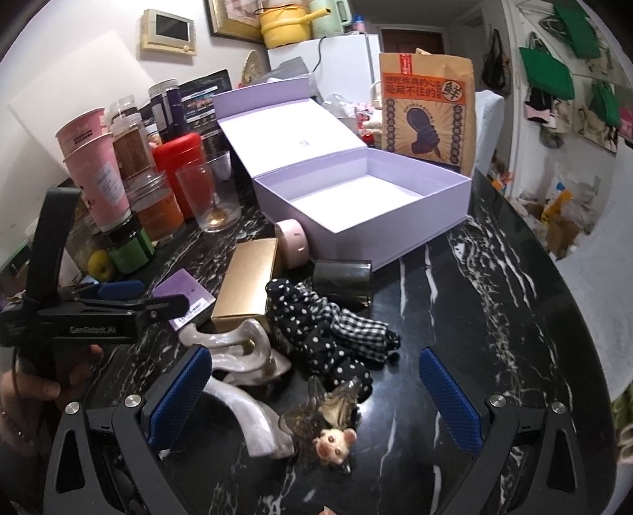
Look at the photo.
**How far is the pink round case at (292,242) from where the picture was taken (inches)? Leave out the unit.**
9.2

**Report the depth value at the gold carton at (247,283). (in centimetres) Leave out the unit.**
19.7

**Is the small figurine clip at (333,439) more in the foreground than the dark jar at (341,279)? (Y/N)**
Y

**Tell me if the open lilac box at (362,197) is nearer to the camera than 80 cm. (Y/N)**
Y

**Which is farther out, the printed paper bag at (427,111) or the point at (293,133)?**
point at (293,133)

